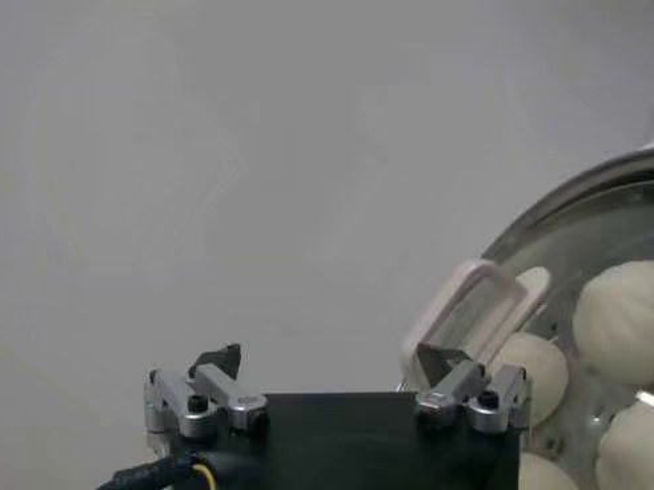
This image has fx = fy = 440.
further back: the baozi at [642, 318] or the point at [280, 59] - The point at [280, 59]
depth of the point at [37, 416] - 544 mm
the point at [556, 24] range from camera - 662 mm
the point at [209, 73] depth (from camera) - 588 mm
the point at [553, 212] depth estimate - 343 mm
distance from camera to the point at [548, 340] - 359 mm
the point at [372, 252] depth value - 612 mm
